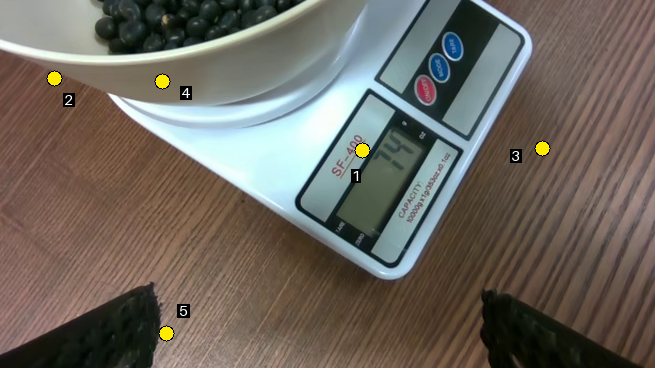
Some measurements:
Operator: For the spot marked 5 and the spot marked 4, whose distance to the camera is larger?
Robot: spot marked 5
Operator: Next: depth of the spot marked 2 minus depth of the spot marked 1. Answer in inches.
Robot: 1.3
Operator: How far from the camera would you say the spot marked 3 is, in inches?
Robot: 7.4
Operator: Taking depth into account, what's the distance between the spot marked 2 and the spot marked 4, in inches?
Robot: 6.0
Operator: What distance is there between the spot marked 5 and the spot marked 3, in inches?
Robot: 8.6
